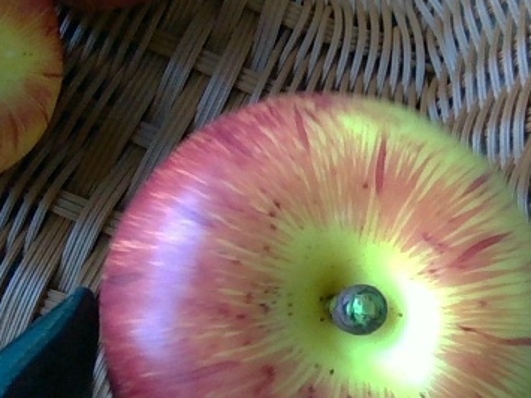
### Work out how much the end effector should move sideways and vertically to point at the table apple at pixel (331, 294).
right by 0.0 cm / up by 1.6 cm

